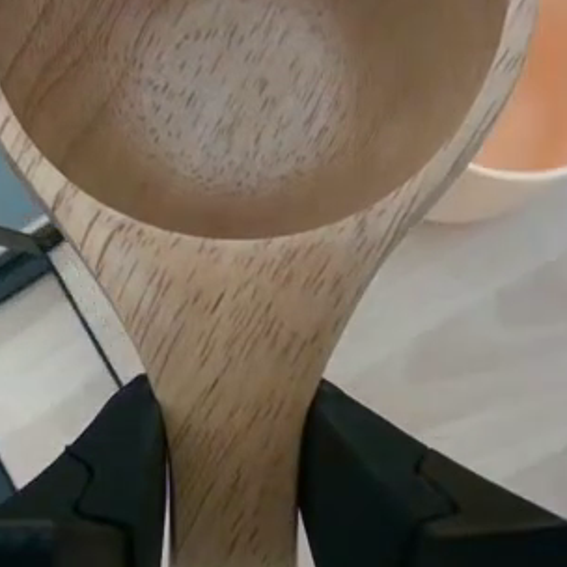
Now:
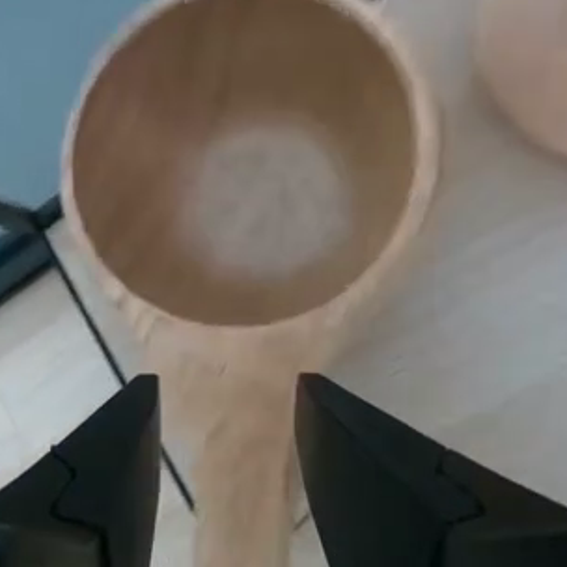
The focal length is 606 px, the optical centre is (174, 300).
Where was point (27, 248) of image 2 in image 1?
[26, 264]
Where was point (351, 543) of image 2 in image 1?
on the gripper
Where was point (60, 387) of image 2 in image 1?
[43, 372]
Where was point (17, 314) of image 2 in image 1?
[7, 315]
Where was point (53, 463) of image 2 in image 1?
on the gripper
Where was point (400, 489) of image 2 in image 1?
on the gripper
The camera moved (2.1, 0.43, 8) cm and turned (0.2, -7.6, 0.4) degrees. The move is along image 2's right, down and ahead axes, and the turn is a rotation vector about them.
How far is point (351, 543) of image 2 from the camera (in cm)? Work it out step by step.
Same point in image 1: it moves with the camera, so can't triangulate
Estimated depth ≈ 8.1 cm
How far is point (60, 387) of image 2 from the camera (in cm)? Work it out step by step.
Same point in image 1: (43, 372)
Lens distortion: small
Without the rotation = (43, 372) rotated by (-0.2, 7.6, -0.4) degrees = (126, 373)
Shift in x = 126 - 60 = 66 px
Pixels from centre = 126 - 174 = -48 px
Depth = (focal length * move right - pixels from centre * move ahead) / shift = (606 * 2.1 - (-48) * 8) / 66 = (1272.6 - (-384)) / 66 = 1656.6 / 66 = 25.1 cm
